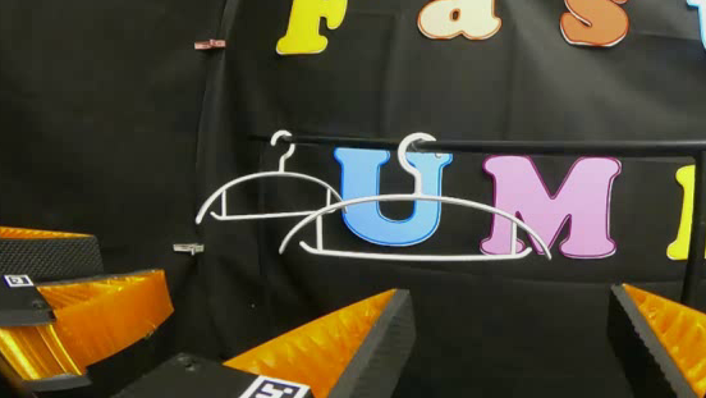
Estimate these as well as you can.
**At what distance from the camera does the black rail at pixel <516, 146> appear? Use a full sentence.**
From the viewpoint of this photo, the black rail at pixel <516, 146> is 431 millimeters away.

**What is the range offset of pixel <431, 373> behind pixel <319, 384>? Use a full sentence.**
Behind pixel <319, 384>, at a greater camera distance, sits pixel <431, 373>, by 983 millimeters.

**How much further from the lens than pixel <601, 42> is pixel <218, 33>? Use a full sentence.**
The difference in camera distance, pixel <218, 33> minus pixel <601, 42>, is 425 millimeters.

